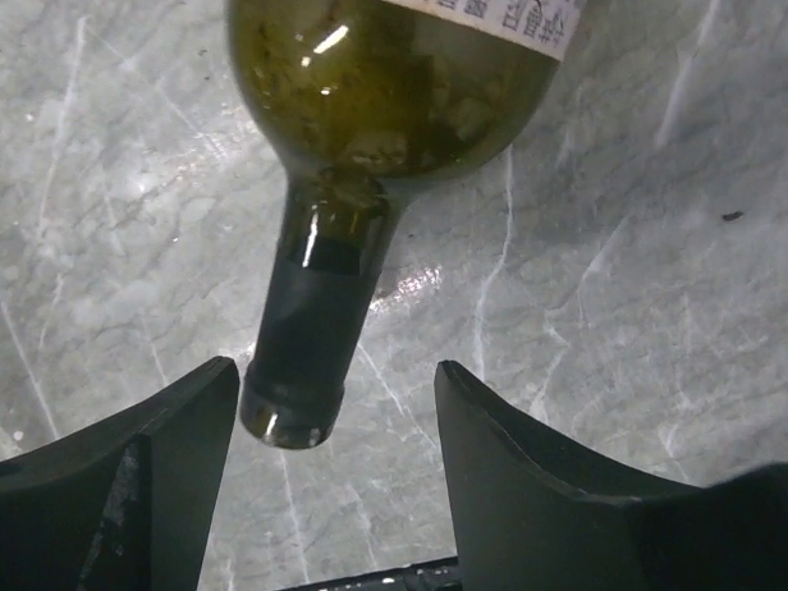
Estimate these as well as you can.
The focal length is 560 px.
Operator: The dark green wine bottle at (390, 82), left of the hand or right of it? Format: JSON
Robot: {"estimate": "right"}
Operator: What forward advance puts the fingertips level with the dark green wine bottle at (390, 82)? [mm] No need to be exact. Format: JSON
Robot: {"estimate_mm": 21}
